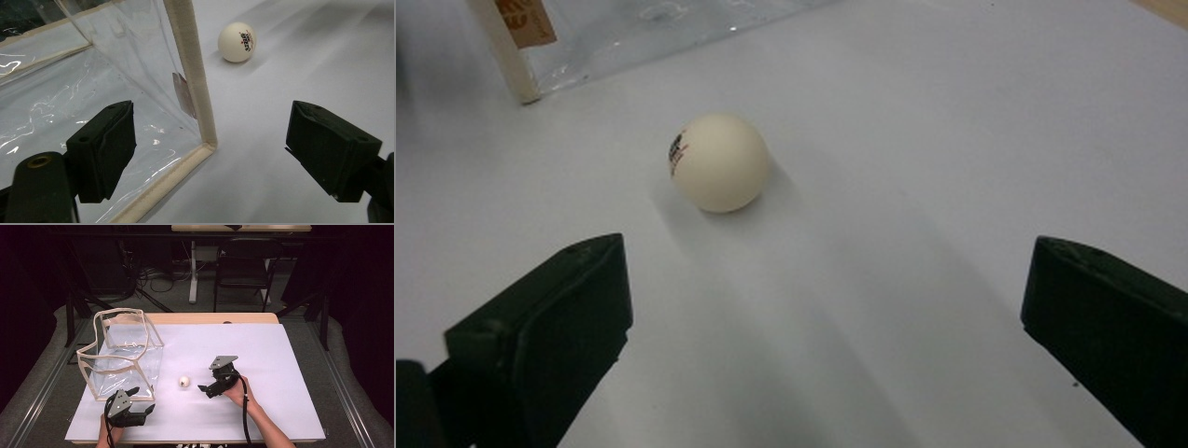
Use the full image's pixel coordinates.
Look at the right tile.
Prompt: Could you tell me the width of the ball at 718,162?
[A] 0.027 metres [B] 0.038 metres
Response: B

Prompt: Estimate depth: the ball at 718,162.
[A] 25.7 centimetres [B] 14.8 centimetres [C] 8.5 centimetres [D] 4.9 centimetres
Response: B

